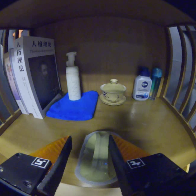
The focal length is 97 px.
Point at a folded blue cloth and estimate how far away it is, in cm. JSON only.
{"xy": [74, 108], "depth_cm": 25.7}
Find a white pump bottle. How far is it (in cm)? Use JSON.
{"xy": [73, 78], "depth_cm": 28.9}
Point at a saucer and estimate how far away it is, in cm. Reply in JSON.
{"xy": [110, 103], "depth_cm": 28.3}
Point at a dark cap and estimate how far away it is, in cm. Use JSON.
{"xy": [144, 72], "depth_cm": 26.0}
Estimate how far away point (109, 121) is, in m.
0.233
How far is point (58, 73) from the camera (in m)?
0.333
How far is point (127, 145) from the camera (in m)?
0.107
